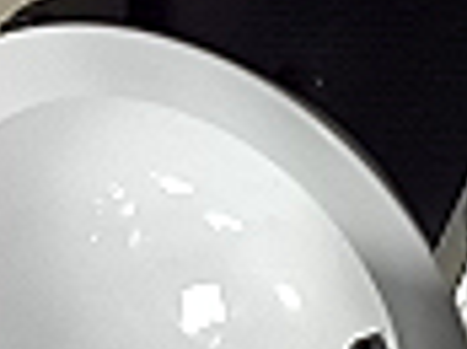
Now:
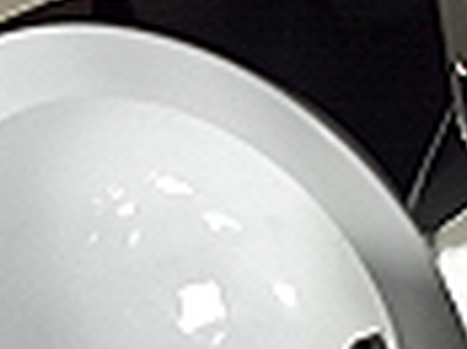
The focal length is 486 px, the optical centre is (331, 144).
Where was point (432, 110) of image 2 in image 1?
out of view
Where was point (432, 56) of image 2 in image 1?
out of view
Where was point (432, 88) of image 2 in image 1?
out of view
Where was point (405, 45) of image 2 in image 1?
[462, 14]
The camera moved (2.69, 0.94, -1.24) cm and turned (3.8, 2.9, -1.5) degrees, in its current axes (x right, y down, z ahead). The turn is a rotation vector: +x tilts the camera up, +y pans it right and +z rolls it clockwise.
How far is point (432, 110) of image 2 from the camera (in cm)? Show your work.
Match in image 1: out of view, so can't triangulate
Depth: about 41.7 cm
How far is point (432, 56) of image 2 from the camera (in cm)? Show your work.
Match in image 1: out of view, so can't triangulate
Depth: about 42.9 cm
